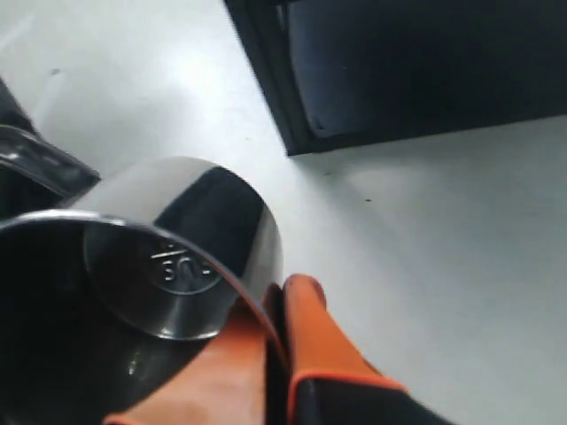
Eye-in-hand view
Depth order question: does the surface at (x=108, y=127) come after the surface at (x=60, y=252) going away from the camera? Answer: Yes
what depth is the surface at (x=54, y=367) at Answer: 12.7 cm
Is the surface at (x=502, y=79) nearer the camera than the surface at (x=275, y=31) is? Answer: No
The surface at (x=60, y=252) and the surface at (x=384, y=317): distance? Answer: 21.8 cm
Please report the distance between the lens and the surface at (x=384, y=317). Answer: 29.1 cm
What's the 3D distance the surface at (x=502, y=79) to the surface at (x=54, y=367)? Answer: 33.0 cm
